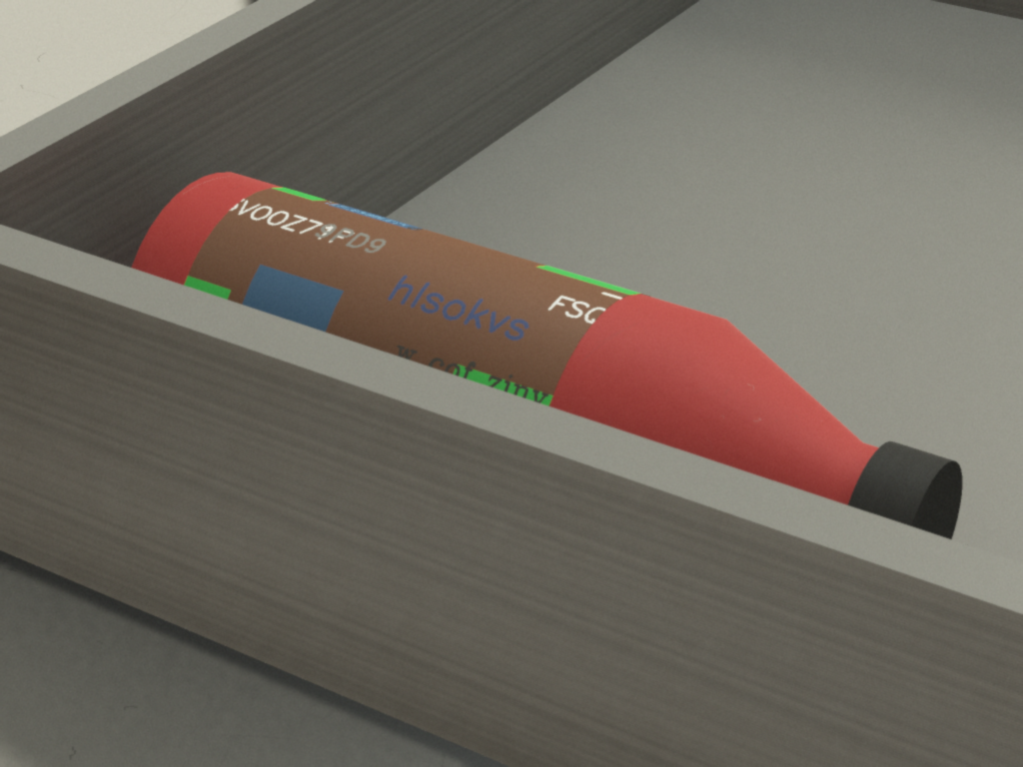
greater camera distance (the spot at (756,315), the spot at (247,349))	spot at (756,315)
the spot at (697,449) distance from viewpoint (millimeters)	419
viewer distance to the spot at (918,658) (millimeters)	345
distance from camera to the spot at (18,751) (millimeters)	420
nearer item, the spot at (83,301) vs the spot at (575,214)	spot at (83,301)
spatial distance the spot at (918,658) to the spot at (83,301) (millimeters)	174
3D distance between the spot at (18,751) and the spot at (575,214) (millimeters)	240
